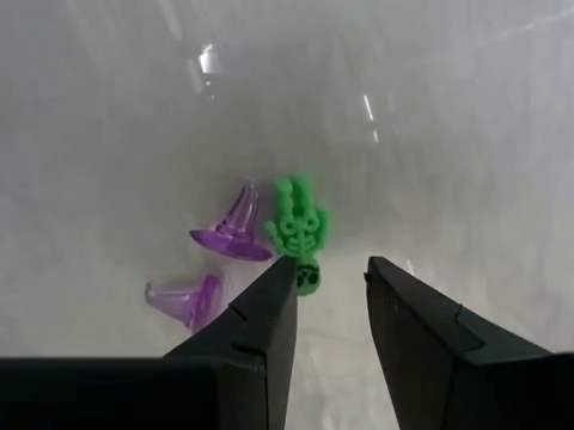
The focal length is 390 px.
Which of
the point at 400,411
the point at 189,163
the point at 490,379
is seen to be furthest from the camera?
the point at 189,163

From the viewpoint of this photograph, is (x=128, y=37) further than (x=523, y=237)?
No

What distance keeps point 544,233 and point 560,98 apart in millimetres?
42

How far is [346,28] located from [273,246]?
0.062 m

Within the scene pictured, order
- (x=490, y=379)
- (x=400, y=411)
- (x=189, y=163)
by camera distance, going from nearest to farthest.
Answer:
1. (x=490, y=379)
2. (x=400, y=411)
3. (x=189, y=163)

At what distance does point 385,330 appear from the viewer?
89 mm

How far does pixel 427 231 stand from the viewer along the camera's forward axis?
11.8cm

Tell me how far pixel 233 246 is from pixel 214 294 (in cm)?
1.7

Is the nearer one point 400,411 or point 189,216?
point 400,411

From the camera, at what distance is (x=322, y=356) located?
5.04 inches

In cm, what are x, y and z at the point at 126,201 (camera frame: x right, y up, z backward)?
(-4.5, 0.4, -11.0)

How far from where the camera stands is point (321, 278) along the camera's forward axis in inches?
4.71

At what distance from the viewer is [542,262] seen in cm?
12.3

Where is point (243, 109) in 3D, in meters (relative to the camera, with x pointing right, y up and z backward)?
(-0.012, 0.028, -0.105)

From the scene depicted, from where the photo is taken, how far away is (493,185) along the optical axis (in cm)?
11.5

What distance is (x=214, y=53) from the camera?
101mm

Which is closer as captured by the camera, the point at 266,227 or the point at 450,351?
the point at 450,351

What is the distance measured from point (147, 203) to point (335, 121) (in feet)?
0.188

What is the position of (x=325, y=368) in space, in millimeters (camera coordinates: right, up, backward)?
(13, -51, -129)

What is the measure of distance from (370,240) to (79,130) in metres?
0.086

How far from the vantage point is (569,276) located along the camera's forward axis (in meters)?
0.124

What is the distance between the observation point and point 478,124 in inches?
4.30

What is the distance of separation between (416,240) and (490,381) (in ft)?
0.231
